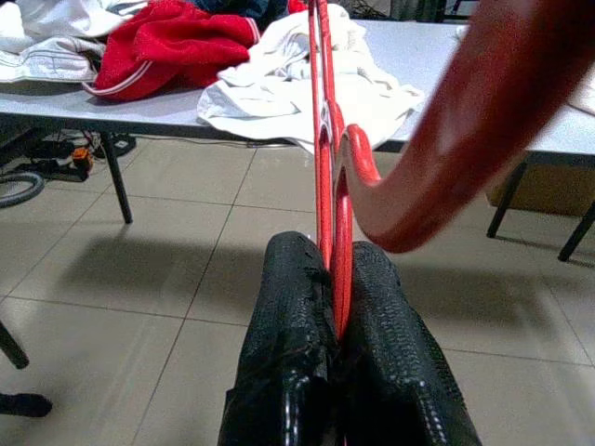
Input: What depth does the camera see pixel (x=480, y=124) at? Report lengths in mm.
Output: 45 mm.
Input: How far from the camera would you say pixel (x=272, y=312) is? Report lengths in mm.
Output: 63 mm.
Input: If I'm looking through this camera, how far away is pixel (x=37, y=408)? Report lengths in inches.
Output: 33.6 in.
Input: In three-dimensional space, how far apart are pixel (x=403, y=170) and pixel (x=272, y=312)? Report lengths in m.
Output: 0.031 m.
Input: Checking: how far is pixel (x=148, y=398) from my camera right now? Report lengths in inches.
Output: 35.4 in.
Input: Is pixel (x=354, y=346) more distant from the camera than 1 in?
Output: Yes.
